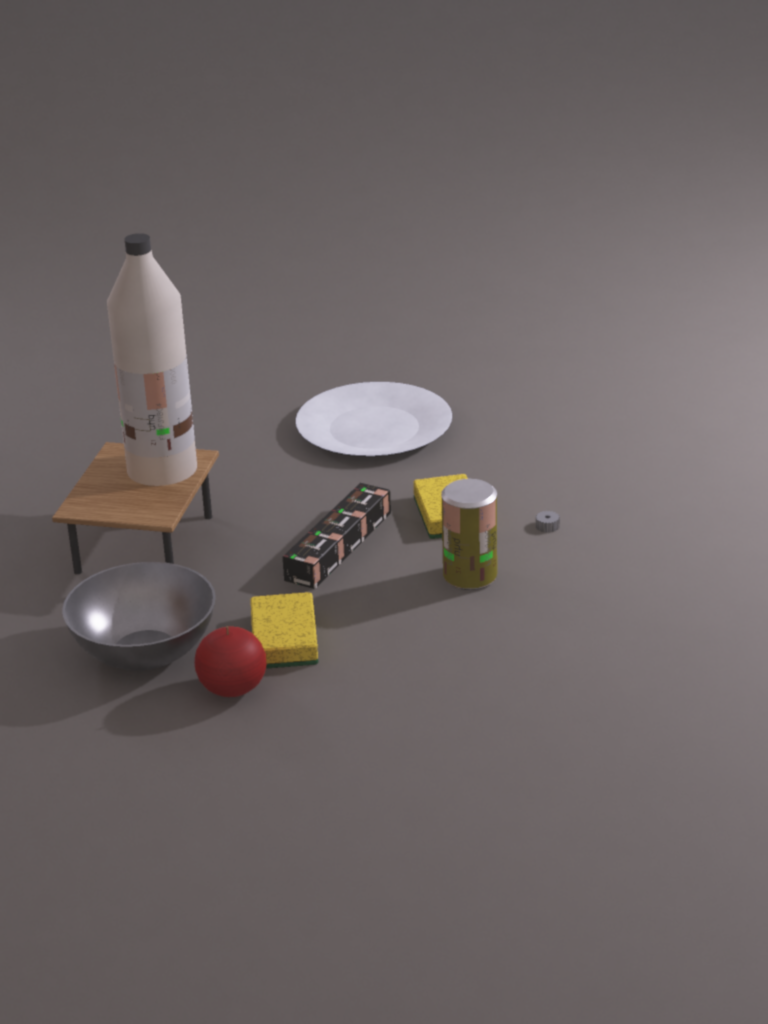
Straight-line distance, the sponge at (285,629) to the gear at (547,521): 0.40 m.
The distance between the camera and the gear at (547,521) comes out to 2.37 m.
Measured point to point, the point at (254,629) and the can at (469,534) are 0.28 m apart.
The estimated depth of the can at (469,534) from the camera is 2.23 m.
